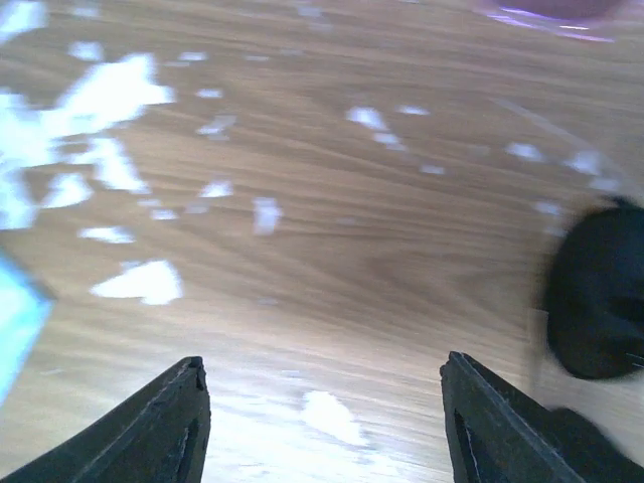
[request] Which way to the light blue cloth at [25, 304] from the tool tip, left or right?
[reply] left
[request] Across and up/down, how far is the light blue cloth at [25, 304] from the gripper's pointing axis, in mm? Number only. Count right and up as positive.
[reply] [-129, -26]
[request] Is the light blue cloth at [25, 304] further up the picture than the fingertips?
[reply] yes
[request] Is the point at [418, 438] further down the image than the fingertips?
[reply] yes
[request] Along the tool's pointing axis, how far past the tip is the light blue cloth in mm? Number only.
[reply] 68
